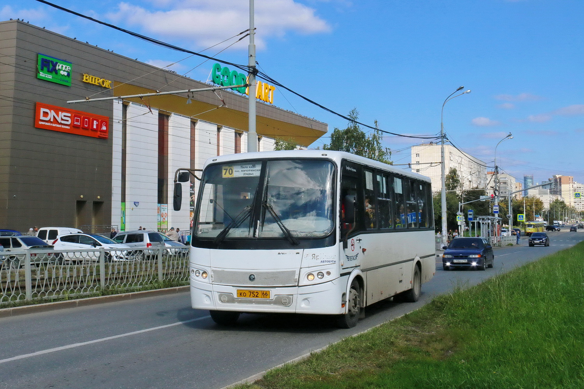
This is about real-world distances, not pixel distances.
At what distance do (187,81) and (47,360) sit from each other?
45.4m

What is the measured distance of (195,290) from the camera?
899 centimetres

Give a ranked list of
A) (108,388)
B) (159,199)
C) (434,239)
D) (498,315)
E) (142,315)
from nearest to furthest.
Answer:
(108,388) < (498,315) < (142,315) < (434,239) < (159,199)

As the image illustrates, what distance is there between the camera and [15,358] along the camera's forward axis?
7.23 meters

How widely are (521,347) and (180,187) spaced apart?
5.73 meters

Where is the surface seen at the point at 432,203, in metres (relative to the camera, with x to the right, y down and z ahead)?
(3.77, 0.23, 15.69)

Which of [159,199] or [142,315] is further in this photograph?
[159,199]

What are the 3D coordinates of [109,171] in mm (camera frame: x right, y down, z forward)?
(-13718, -1702, 44000)

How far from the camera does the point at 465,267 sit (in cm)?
2691

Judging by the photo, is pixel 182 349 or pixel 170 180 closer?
pixel 182 349

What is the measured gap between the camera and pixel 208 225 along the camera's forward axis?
908cm

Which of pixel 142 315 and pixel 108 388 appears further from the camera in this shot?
pixel 142 315

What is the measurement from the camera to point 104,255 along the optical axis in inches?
581

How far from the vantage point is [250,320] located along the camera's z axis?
1045cm

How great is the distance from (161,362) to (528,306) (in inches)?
239

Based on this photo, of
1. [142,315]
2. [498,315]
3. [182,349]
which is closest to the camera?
[182,349]

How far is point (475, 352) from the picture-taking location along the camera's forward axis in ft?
21.6

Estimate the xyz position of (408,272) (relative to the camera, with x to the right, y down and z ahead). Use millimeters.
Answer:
(2558, 1708, 12805)

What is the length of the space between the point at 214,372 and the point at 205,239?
298 centimetres

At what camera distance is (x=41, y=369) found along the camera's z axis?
658 centimetres

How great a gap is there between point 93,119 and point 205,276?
36172mm

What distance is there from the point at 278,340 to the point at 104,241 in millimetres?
21364

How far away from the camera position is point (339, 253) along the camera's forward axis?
8.56 m
